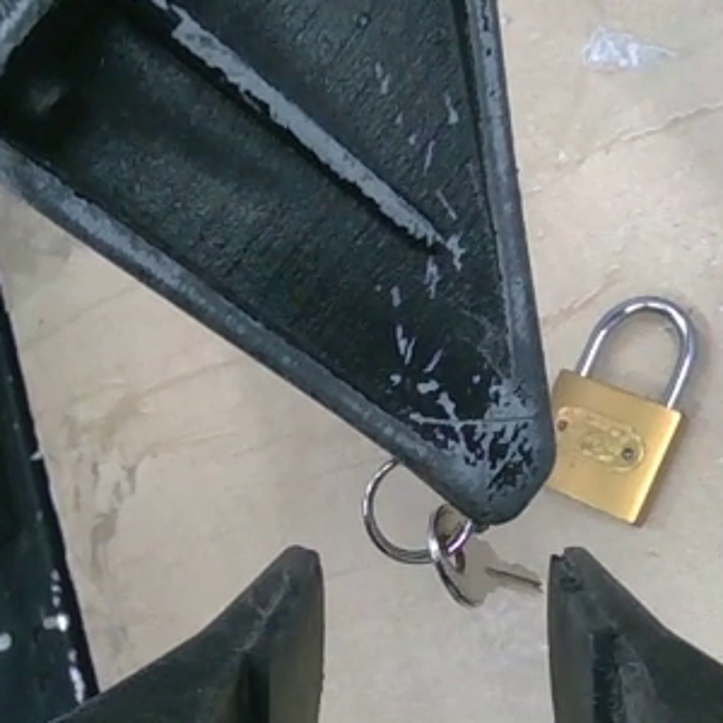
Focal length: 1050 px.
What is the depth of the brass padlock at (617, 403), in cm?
28.5
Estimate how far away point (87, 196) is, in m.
0.115
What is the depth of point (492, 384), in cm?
13.1
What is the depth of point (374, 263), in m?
0.125
